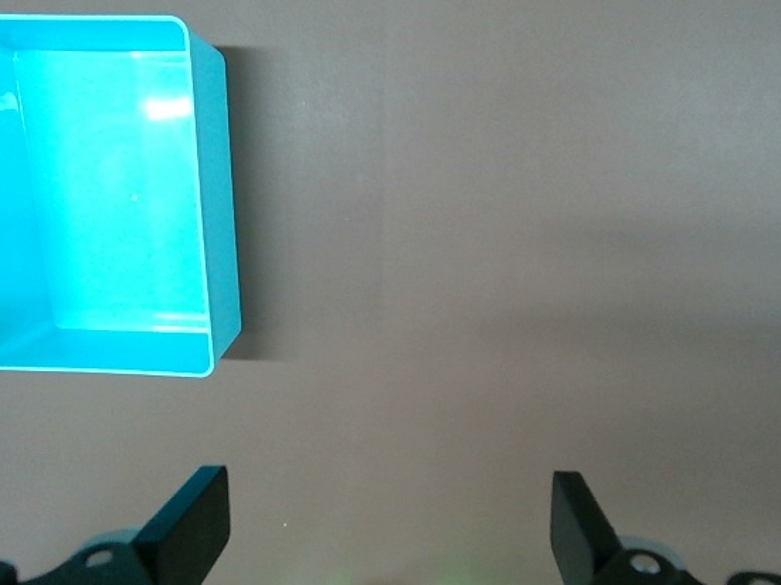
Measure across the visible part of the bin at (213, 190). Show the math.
Actual size ≈ 32.8 cm
Edge pixels: (104, 16), (104, 373)
Size in pixels = 373 − 16 = 357 px
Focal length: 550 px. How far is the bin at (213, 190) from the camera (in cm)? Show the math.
Distance from the camera = focal length × actual size ÷ size in pixels = 550 × 32.8 ÷ 357 = 50.5 cm
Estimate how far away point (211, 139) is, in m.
0.53
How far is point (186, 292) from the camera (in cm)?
61.6
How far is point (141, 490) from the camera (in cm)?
67.2
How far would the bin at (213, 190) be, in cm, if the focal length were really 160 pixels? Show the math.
Distance from the camera = focal length × actual size ÷ size in pixels = 160 × 32.8 ÷ 357 = 14.7 cm
